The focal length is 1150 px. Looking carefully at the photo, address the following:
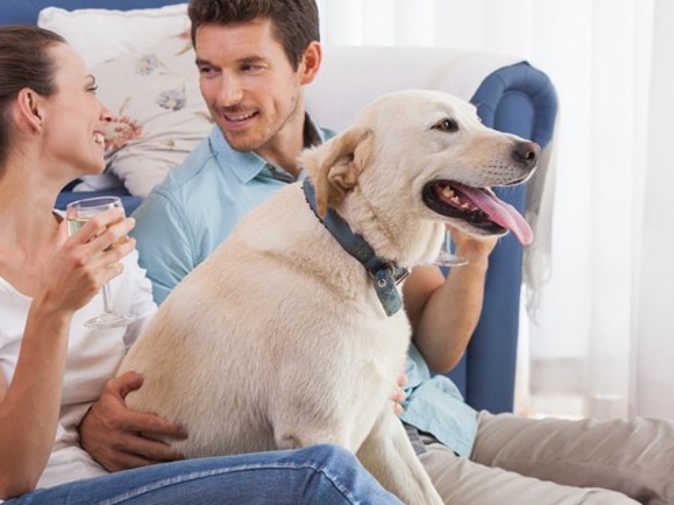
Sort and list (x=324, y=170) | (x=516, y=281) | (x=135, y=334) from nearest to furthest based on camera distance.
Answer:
(x=324, y=170) → (x=135, y=334) → (x=516, y=281)

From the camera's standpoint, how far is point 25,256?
63.2 inches

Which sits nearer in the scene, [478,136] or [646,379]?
[478,136]

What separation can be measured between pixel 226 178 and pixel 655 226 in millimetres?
1552

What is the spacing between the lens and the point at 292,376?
1.40 metres

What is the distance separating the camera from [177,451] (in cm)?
150

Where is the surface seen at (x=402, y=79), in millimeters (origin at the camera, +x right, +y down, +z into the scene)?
(143, -379, 2515)

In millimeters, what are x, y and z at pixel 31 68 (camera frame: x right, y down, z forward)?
(-430, -259, 1607)

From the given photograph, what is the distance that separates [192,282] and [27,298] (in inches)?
8.9

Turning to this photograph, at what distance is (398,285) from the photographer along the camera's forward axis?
1532 millimetres

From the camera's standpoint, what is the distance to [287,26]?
1.99 metres

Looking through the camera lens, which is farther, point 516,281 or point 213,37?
point 516,281

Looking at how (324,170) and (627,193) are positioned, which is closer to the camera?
(324,170)

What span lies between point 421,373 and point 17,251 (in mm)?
738

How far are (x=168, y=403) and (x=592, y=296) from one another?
6.69 ft

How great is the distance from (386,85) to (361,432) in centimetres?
121

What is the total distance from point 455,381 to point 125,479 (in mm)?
1132

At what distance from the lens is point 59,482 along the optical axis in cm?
150

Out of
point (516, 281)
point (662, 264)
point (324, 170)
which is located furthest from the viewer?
point (662, 264)

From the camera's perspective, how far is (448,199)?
1473 millimetres

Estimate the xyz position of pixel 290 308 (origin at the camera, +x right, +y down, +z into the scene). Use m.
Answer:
(-0.06, 0.07, 1.44)

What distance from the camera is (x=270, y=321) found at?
1.44m

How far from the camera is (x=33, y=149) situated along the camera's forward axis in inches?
63.6
